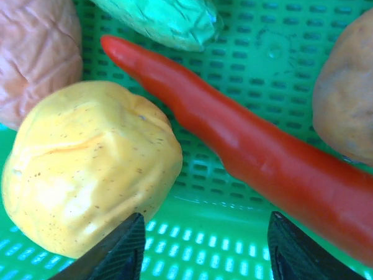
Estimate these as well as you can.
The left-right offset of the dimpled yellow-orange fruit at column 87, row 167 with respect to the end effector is 4.1 cm left.
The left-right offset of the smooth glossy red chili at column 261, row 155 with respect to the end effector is 2.5 cm right.
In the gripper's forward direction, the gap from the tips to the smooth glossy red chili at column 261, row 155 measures 2.6 cm.
